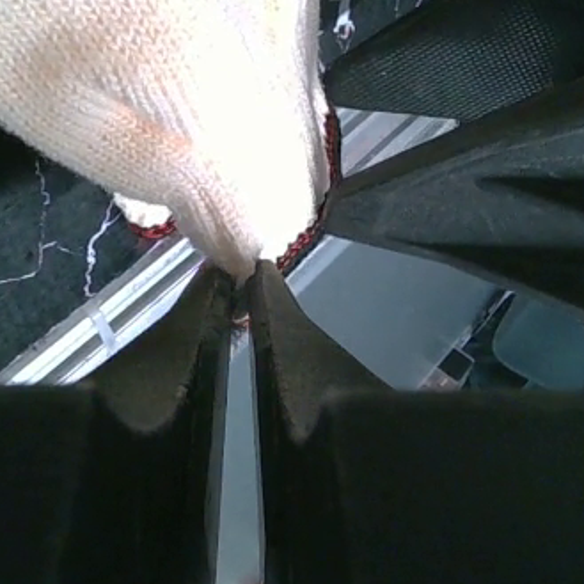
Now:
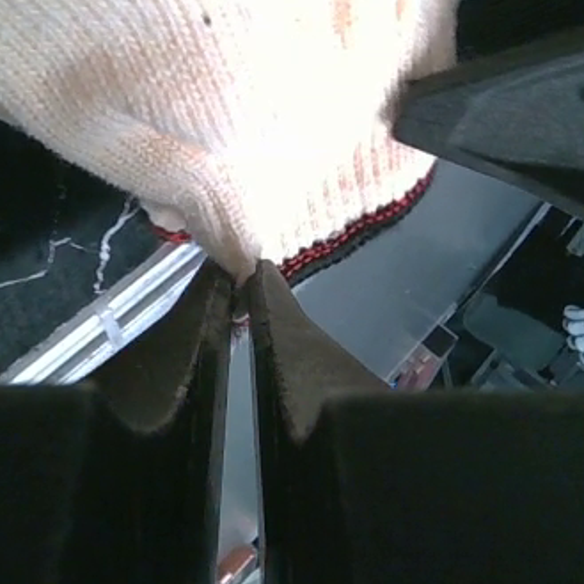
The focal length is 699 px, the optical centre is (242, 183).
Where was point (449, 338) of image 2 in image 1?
[467, 361]
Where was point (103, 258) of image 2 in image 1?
[90, 262]
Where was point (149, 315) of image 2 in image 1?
[141, 320]
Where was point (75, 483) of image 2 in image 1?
on the gripper
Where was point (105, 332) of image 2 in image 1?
[99, 335]
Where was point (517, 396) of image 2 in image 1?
on the gripper
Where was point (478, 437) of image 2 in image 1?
on the gripper
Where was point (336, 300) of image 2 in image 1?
[333, 315]
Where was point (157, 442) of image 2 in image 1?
on the gripper
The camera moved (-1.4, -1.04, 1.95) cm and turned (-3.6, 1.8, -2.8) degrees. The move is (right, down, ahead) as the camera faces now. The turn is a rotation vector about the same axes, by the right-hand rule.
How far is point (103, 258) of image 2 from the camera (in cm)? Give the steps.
Match in image 1: (90, 262)
Lens distortion: small
Without the rotation = (90, 262) rotated by (3.6, -1.8, 2.8) degrees = (65, 210)
Disparity in y = 210 - 258 = -48 px
Pixels from centre = 210 - 183 = 27 px
Depth = (focal length · move down - pixels from centre · move ahead) / disparity = (699 · (-1.04) - 27 · 1.95) / (-48) = (-726.96 - 52.65) / (-48) = -779.61 / (-48) = 16.2 cm
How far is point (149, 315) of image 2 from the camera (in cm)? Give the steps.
Match in image 1: (141, 320)
Lens distortion: small
Without the rotation = (141, 320) rotated by (3.6, -1.8, 2.8) degrees = (114, 270)
Disparity in y = 270 - 315 = -45 px
Pixels from centre = 270 - 183 = 87 px
Depth = (focal length · move down - pixels from centre · move ahead) / disparity = (699 · (-1.04) - 87 · 1.95) / (-45) = (-726.96 - 169.65) / (-45) = -896.61 / (-45) = 19.9 cm
